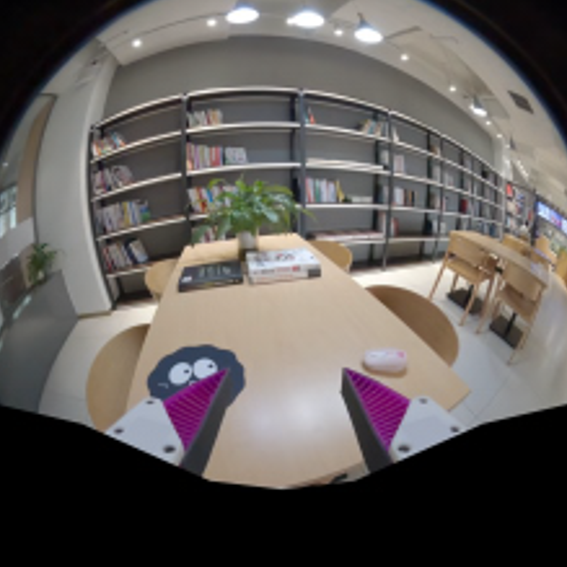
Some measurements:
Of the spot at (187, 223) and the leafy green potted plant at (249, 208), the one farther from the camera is the spot at (187, 223).
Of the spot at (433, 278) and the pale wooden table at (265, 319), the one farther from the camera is the spot at (433, 278).
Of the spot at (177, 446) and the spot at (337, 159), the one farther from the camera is the spot at (337, 159).
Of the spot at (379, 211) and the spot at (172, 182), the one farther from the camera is the spot at (379, 211).
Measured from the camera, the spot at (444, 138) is 2.21 m away.
